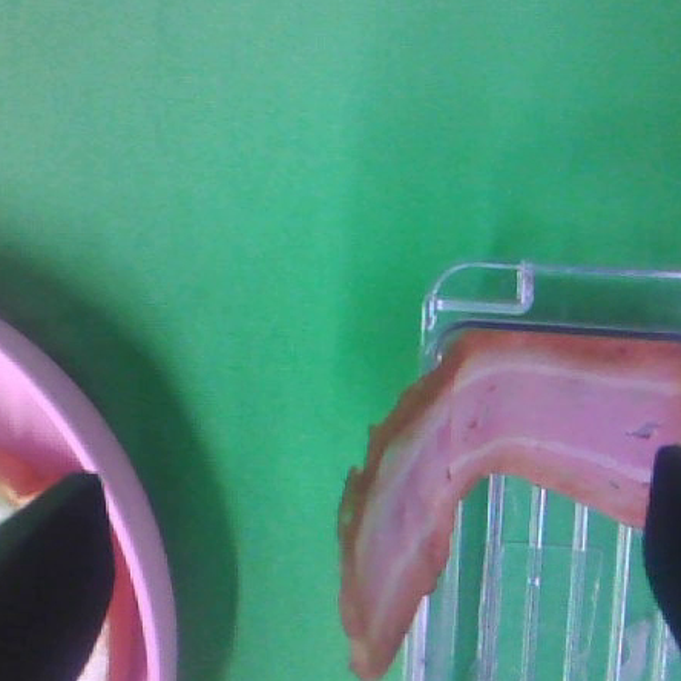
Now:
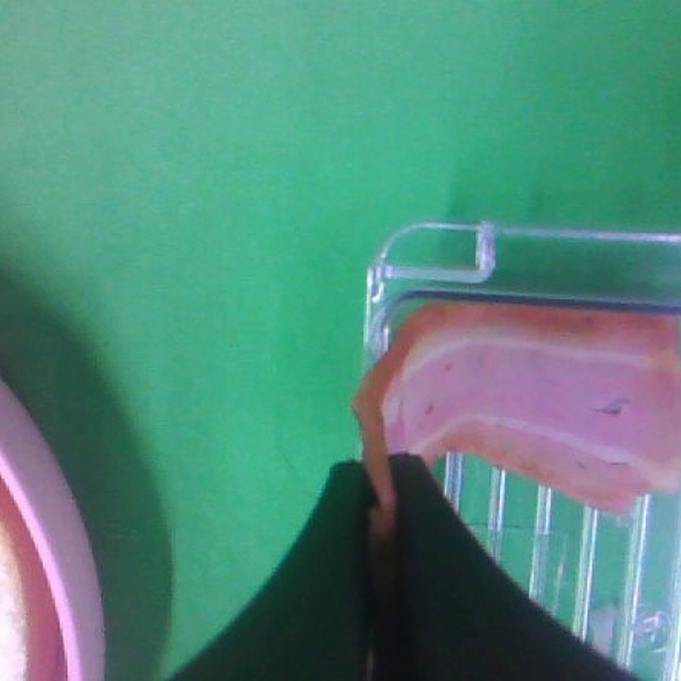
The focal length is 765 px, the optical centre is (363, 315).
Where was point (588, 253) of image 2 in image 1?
[618, 290]
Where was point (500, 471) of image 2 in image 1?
[540, 490]
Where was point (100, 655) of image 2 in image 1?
[173, 658]
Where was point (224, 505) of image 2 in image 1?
[285, 521]
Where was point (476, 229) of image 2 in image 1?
[517, 268]
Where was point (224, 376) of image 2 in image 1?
[287, 402]
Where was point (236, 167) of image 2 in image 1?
[301, 214]
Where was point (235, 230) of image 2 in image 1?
[299, 270]
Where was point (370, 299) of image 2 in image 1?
[424, 329]
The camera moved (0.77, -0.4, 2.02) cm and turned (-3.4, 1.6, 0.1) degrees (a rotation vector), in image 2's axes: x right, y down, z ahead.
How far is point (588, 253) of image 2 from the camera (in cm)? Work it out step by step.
In image 1: (618, 290)
Lens distortion: small
With the camera's turn undone = (618, 290) rotated by (3.4, -1.6, -0.1) degrees = (595, 244)
Shift in y = 244 - 253 = -9 px, too small to triangulate
Depth by eye ≈ 17.9 cm
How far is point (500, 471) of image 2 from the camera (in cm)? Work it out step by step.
In image 1: (540, 490)
Lens distortion: small
With the camera's turn undone = (540, 490) rotated by (3.4, -1.6, -0.1) degrees = (516, 442)
Shift in y = 442 - 471 = -29 px
Pixels from centre = 442 - 315 = 127 px
Depth = (focal length × move down - pixels from centre × move ahead) / shift = (765 × (-0.4) - 127 × 2.02) / (-29) = (-306 - 256.54) / (-29) = -562.54 / (-29) = 19.4 cm
